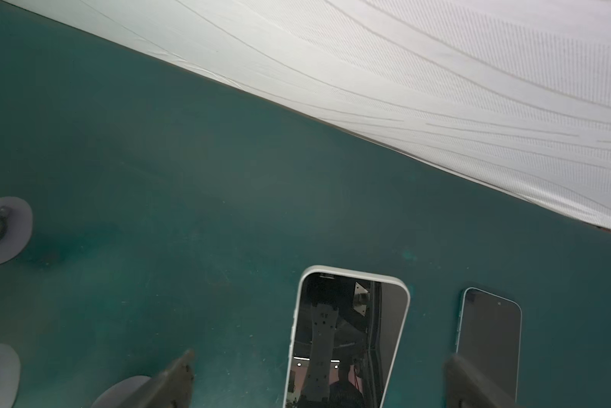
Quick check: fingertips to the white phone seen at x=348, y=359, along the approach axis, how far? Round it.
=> About 6 cm
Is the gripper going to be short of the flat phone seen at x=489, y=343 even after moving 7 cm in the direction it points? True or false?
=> True
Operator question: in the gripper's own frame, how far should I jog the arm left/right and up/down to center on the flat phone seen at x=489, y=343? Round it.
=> 20 cm right; 17 cm down
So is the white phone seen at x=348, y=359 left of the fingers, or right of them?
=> Right
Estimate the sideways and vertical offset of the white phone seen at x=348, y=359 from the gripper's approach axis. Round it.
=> 2 cm right; 7 cm down
